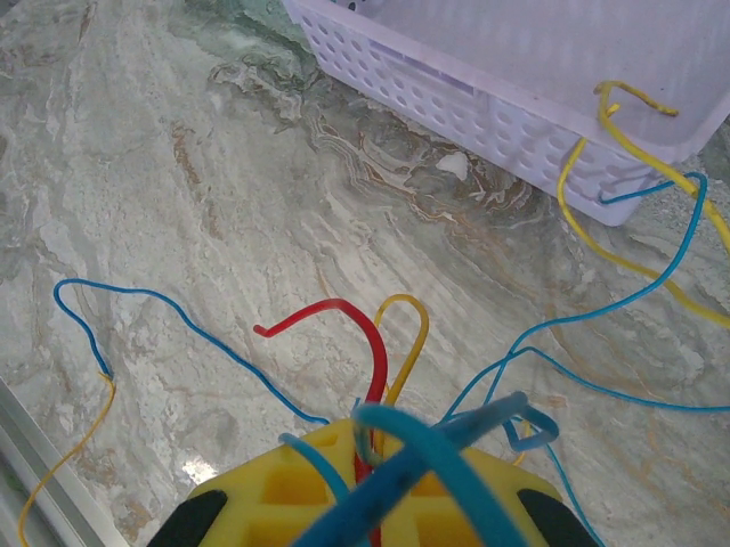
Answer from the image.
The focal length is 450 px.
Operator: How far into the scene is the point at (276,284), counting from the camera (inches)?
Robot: 11.0 inches
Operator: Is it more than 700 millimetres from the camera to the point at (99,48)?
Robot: no
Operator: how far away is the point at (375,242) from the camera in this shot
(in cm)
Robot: 27.6 centimetres
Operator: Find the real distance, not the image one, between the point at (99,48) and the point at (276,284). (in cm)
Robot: 32.1 centimetres
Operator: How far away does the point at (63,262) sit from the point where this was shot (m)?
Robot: 0.328 metres
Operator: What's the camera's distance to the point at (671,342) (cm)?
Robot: 21.9 centimetres
